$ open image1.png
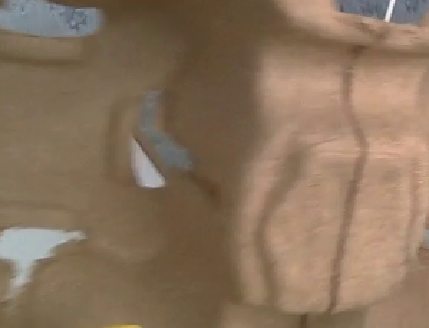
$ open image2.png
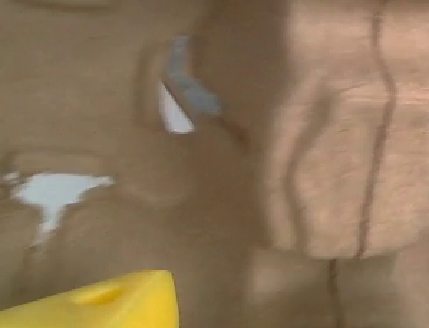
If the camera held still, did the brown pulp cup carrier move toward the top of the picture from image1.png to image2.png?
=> yes
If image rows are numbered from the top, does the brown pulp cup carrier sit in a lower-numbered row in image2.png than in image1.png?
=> yes
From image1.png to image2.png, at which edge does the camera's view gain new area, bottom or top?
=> bottom
